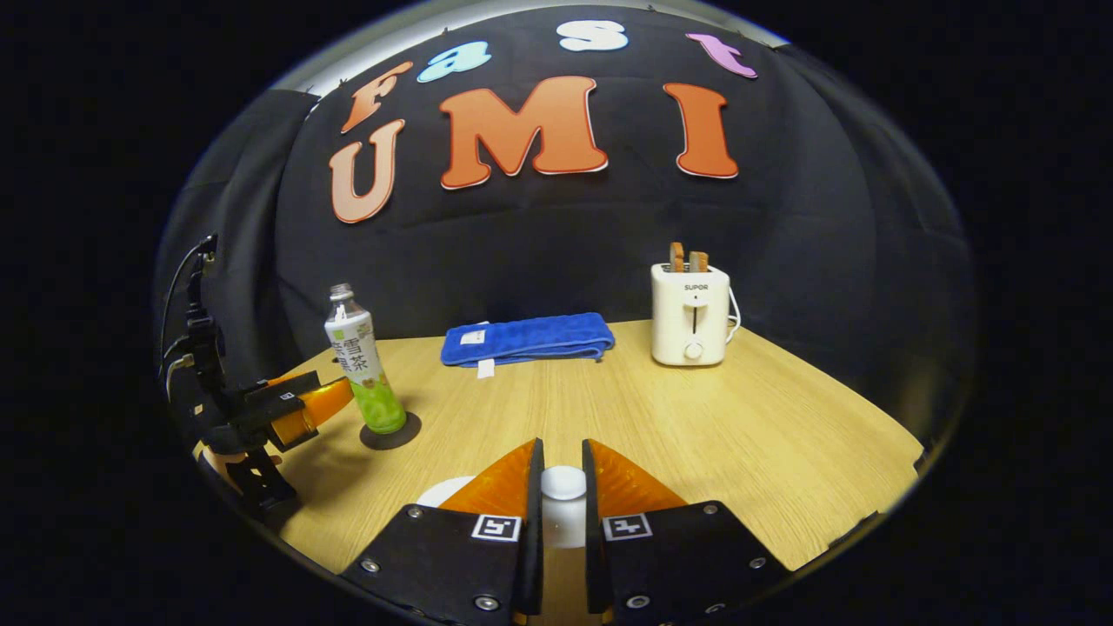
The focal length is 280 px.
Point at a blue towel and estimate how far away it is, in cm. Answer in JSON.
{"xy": [562, 336], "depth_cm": 59.2}
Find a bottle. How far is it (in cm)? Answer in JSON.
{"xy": [349, 331], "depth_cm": 24.2}
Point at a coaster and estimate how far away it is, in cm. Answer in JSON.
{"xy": [380, 442], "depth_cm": 27.8}
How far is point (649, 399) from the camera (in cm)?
35.5
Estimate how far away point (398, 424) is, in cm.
30.8
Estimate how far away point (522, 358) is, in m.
0.554
